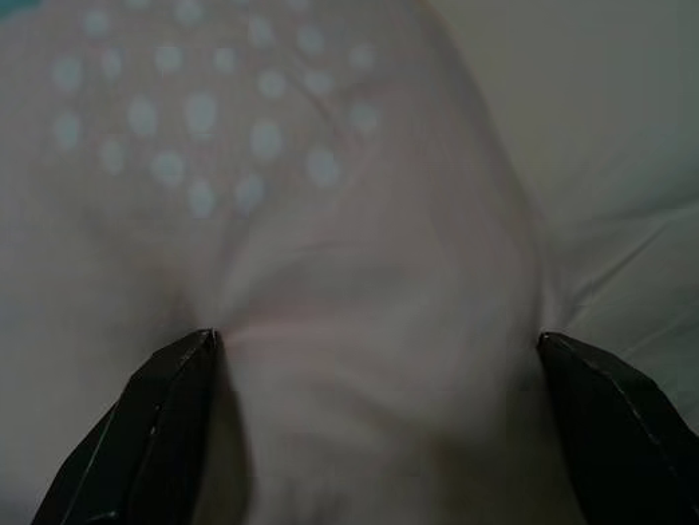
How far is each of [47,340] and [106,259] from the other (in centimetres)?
1.8

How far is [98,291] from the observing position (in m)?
0.101

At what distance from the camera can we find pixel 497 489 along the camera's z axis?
98mm

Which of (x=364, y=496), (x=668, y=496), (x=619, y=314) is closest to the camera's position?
(x=668, y=496)

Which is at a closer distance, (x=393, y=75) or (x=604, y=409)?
(x=604, y=409)

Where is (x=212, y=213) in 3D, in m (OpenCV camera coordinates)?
(-0.027, -0.009, 0.104)

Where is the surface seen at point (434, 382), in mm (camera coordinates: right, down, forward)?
(15, 22, 98)

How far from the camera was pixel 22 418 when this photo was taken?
0.311 feet

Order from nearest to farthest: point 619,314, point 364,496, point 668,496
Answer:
point 668,496, point 364,496, point 619,314

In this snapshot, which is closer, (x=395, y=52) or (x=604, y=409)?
(x=604, y=409)

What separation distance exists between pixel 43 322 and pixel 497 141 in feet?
0.328

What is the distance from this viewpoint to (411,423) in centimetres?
9.7

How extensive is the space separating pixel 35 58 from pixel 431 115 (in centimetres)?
8.1

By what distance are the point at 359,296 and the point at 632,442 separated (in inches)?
1.95

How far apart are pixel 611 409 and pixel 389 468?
0.038 m

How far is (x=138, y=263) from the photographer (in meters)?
0.103

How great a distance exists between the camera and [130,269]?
0.103m

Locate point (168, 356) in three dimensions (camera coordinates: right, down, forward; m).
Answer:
(-0.031, 0.016, 0.092)

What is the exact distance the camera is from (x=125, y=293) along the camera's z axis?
102 millimetres

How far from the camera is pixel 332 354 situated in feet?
0.332

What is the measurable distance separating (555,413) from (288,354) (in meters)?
0.052

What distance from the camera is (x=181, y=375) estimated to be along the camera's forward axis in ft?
0.285
